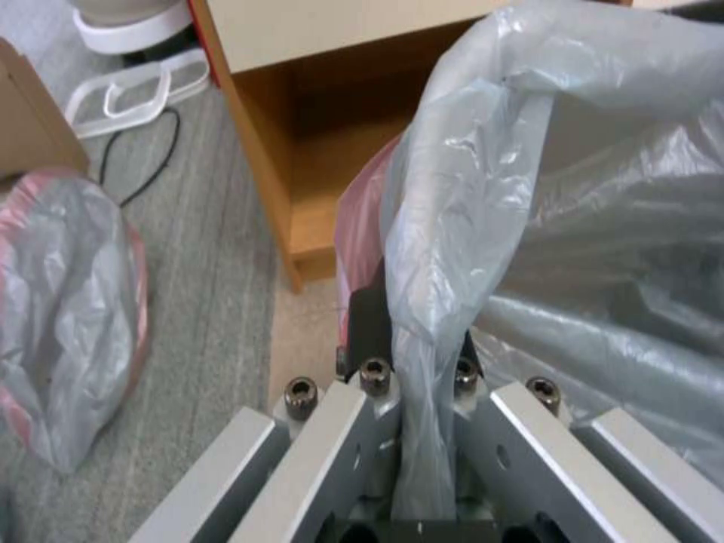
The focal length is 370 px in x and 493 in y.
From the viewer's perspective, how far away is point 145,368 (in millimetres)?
528

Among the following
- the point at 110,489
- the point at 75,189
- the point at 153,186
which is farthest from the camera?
the point at 153,186

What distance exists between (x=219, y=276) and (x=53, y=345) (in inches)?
8.78

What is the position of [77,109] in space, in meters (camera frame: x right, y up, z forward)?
(-0.675, 0.288, 0.860)

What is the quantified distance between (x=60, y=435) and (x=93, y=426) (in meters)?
0.041

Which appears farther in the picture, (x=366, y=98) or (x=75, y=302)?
(x=366, y=98)

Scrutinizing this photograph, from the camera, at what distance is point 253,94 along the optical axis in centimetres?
40.6

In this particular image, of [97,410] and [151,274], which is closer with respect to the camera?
[97,410]

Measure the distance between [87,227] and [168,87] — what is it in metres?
0.394

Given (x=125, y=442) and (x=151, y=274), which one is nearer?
(x=125, y=442)

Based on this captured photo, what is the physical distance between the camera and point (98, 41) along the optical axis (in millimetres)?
861

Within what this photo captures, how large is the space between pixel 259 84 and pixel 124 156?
50.3 centimetres

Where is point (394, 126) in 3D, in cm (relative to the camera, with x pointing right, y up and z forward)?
(5.0, 17.7, 59.5)

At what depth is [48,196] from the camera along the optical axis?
541mm

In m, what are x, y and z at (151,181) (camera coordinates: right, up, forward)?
(-0.418, 0.134, 0.721)

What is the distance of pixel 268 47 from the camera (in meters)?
0.327

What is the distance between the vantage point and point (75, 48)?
103.0cm

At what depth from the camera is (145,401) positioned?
505 millimetres

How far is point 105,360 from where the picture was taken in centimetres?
46.8

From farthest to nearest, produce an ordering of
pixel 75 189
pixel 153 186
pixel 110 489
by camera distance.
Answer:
pixel 153 186, pixel 75 189, pixel 110 489

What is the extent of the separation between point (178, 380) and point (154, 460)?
8.2 centimetres

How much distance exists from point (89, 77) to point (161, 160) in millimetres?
408

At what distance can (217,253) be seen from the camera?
612 millimetres
